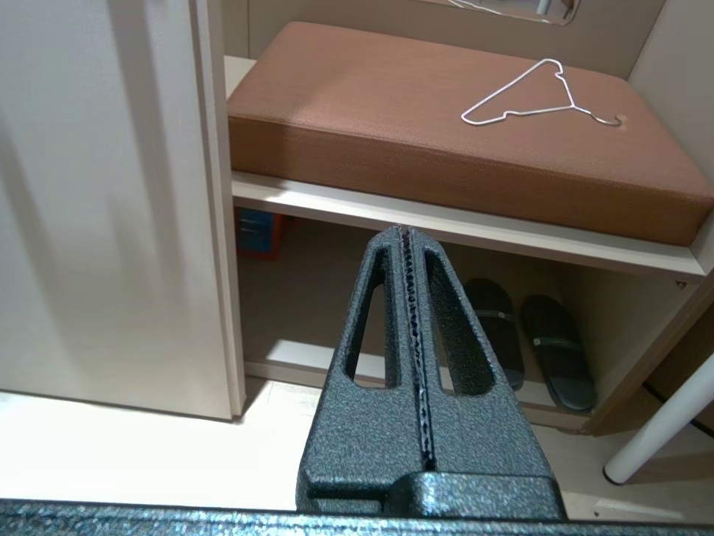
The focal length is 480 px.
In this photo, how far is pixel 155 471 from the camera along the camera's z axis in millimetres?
787

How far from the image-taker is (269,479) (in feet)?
2.627

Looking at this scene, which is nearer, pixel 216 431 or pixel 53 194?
pixel 53 194

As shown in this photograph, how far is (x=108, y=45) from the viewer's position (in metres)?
0.442

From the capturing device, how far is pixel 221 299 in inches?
25.89

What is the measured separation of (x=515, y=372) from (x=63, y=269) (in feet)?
2.515

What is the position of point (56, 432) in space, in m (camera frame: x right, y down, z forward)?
(-0.515, 0.282, 0.808)

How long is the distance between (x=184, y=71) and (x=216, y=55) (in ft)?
0.113

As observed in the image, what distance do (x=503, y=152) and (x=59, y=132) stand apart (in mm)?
528

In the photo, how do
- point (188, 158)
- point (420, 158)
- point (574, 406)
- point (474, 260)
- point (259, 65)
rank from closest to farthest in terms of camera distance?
point (188, 158)
point (420, 158)
point (259, 65)
point (574, 406)
point (474, 260)

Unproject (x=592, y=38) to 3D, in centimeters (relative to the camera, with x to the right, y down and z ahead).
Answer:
(45.9, -44.9, 93.3)

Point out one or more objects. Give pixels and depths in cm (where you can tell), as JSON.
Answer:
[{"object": "thin white wire clothes hanger", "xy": [532, 100]}, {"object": "brown cushioned bench", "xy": [444, 141], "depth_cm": 64.1}, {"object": "dark slippers", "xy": [558, 350], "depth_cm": 94.0}]

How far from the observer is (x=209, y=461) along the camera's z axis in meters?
0.809

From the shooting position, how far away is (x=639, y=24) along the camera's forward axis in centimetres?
90.8

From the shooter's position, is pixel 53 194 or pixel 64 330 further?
pixel 64 330

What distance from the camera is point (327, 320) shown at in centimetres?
99.1

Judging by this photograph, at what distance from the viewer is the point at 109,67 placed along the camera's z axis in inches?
17.92

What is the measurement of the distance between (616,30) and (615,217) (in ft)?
1.596
